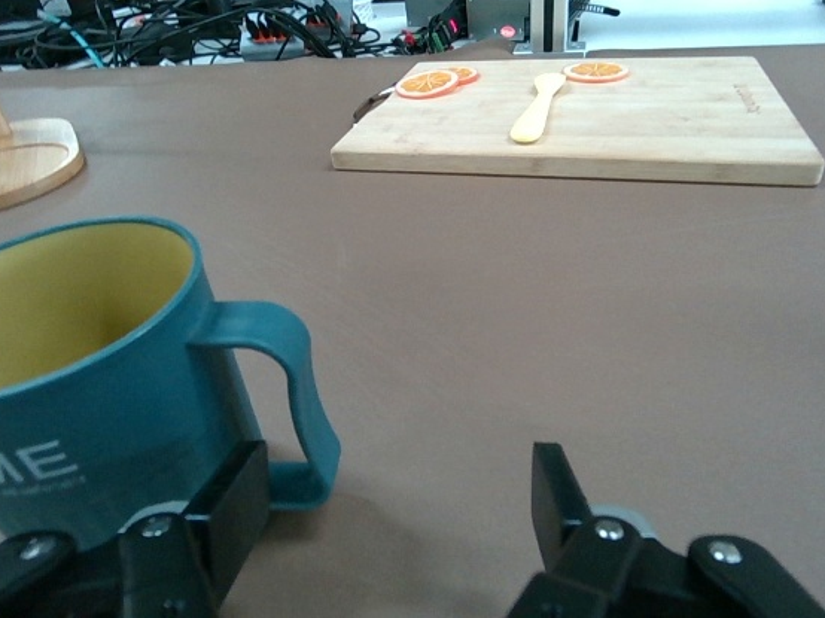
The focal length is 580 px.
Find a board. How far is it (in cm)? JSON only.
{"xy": [594, 122], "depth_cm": 43.2}
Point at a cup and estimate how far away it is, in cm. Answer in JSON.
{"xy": [96, 380], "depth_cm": 13.0}
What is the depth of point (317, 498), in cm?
18.4
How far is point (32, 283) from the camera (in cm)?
18.3
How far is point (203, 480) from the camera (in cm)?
16.5
